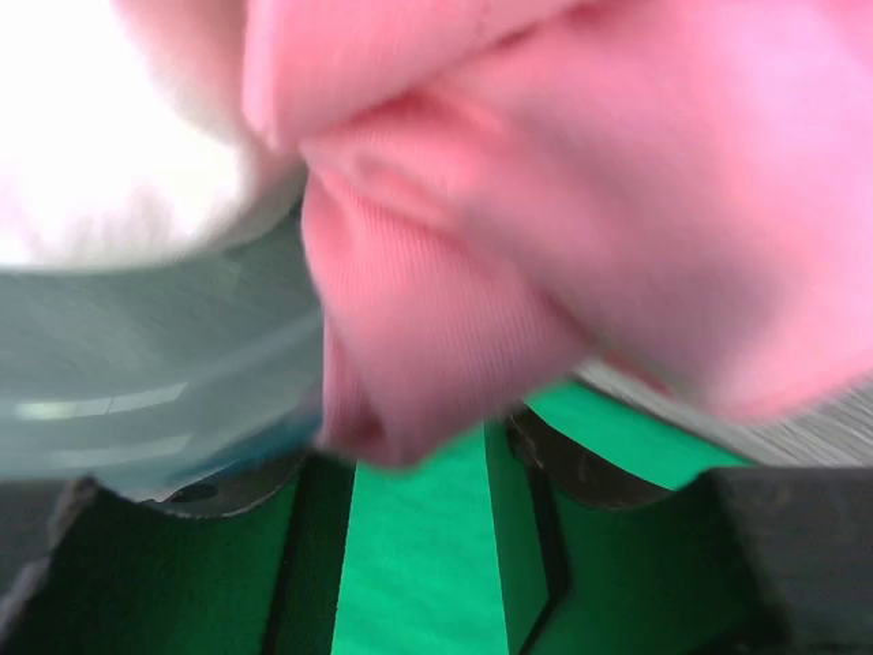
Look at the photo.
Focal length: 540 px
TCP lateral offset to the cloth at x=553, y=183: Right: 2.1 centimeters
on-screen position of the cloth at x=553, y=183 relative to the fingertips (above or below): Above
